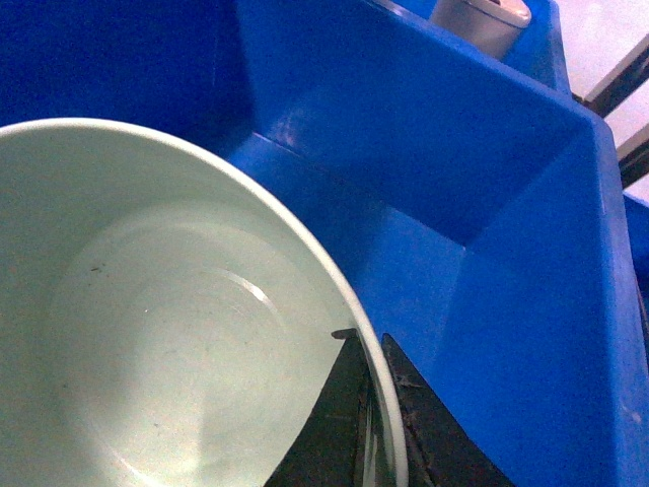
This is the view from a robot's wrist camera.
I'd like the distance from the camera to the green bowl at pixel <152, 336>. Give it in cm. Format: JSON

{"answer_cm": 11.6}

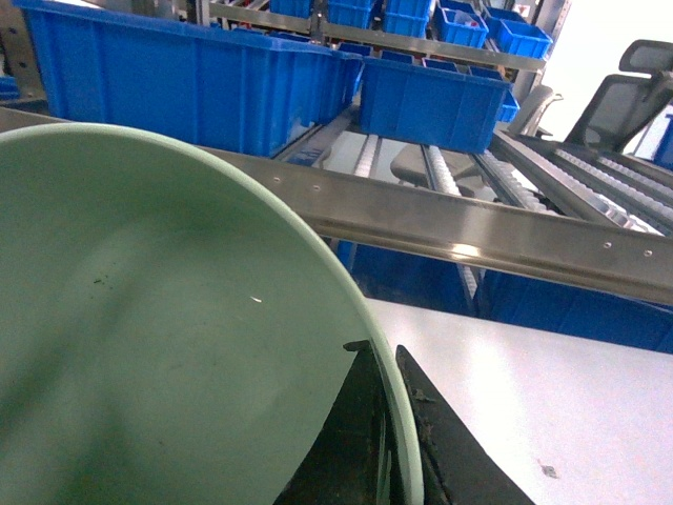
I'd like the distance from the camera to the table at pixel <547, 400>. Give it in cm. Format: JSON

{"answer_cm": 55.7}

